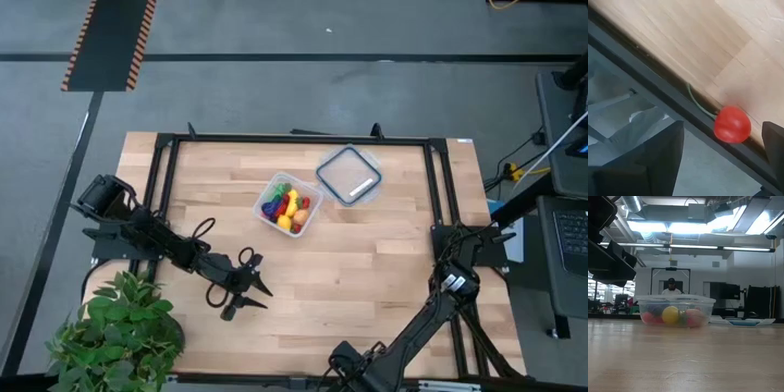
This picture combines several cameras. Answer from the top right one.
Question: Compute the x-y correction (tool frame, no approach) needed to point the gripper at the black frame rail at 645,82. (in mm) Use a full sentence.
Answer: The sideways and vertical offset from the gripper's axis to the black frame rail at 645,82 is 56 mm left and 21 mm up.

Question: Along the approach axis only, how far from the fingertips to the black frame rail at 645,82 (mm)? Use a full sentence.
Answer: In the gripper's forward direction, the gap from the tips to the black frame rail at 645,82 measures 25 mm.

